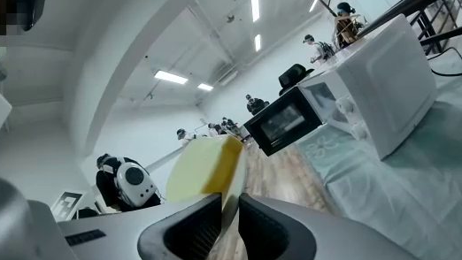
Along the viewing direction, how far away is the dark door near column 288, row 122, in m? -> 0.670 meters
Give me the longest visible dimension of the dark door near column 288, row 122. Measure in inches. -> 13.5 inches
